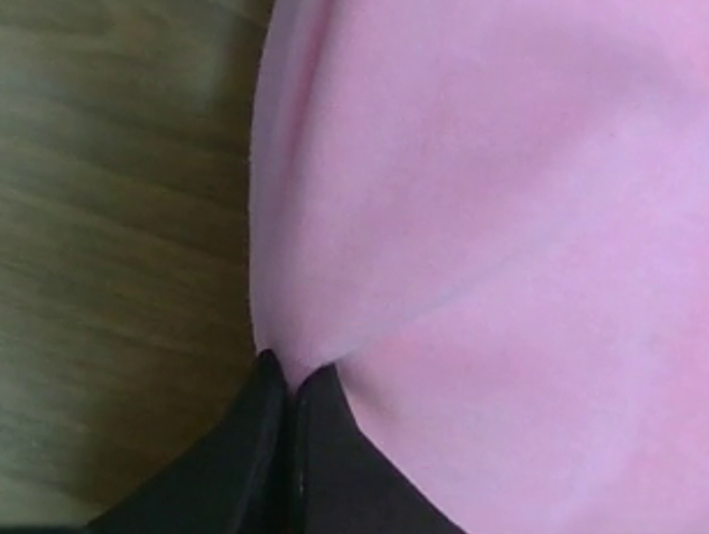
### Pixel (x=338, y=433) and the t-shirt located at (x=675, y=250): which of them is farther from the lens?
The t-shirt located at (x=675, y=250).

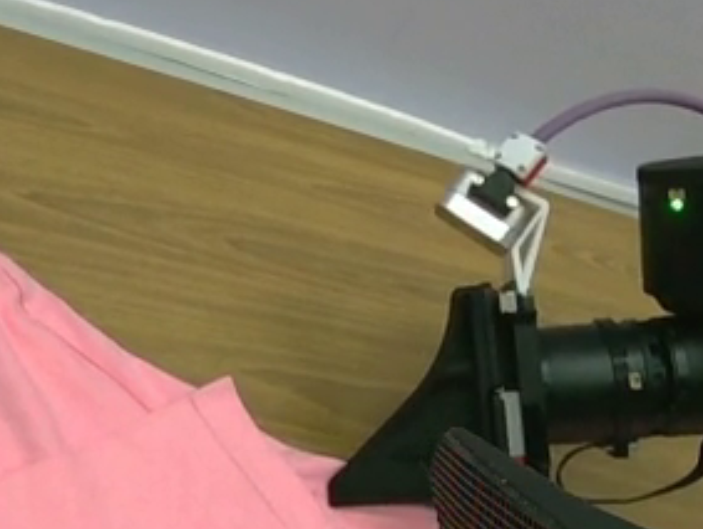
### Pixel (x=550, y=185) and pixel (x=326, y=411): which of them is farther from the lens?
Pixel (x=550, y=185).

